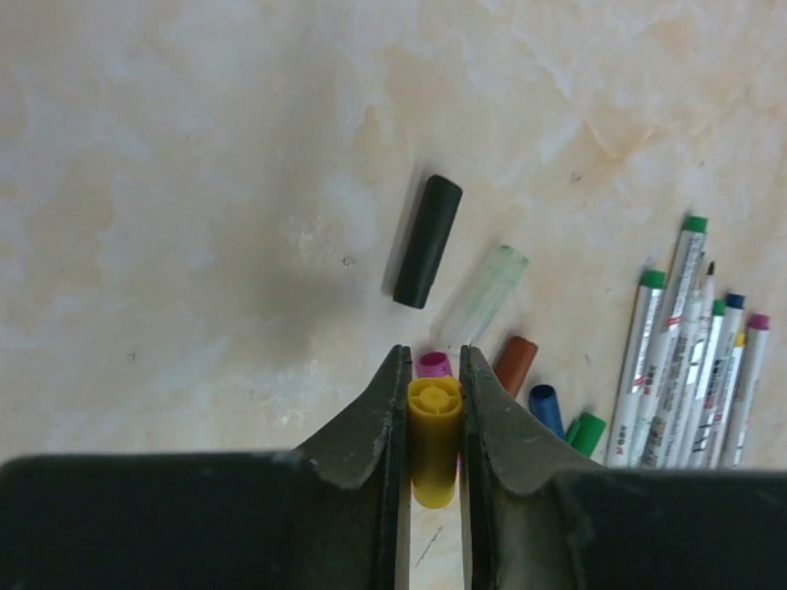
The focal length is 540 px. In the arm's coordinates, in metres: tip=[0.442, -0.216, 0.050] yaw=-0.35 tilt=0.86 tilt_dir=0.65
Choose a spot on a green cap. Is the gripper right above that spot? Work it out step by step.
Green cap: pixel (588, 426)
Where the gripper would land: (381, 332)
Offset right in the picture ≈ 0.103 m
Offset up in the picture ≈ -0.057 m
Picture right, in the arm's axes = (cos(yaw), sin(yaw)) = (cos(-0.35), sin(-0.35)) = (0.939, -0.343)
Picture up, in the arm's axes = (-sin(yaw), cos(yaw)) = (0.343, 0.939)
Move = offset right × picture right + offset up × picture up = 0.103 × (0.939, -0.343) + (-0.057) × (0.343, 0.939) = (0.077, -0.089) m
Goal = tip + move = (0.442, -0.216) + (0.077, -0.089) = (0.519, -0.305) m
Length of the move = √(0.077² + (-0.089)²) = 0.118 m
Lined up (within 0.02 m)? 0.118 ≥ 0.02, so no
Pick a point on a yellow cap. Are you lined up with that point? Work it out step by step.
Yellow cap: pixel (433, 396)
Where the gripper would land: (381, 332)
Offset right in the picture ≈ -0.020 m, after correcting for the viewing angle (in raw pixels, the point is right of the landing spot)
Offset up in the picture ≈ 0.005 m, after correcting for the viewing angle (in raw pixels, the point is below the landing spot)
Picture right, in the arm's axes = (cos(yaw), sin(yaw)) = (cos(-0.35), sin(-0.35)) = (0.939, -0.343)
Picture up, in the arm's axes = (-sin(yaw), cos(yaw)) = (0.343, 0.939)
Move = offset right × picture right + offset up × picture up = -0.020 × (0.939, -0.343) + 0.005 × (0.343, 0.939) = (-0.017, 0.012) m
Goal = tip + move = (0.442, -0.216) + (-0.017, 0.012) = (0.425, -0.204) m
Length of the move = √((-0.017)² + 0.012²) = 0.021 m
Lined up (within 0.02 m)? 0.021 ≥ 0.02, so no
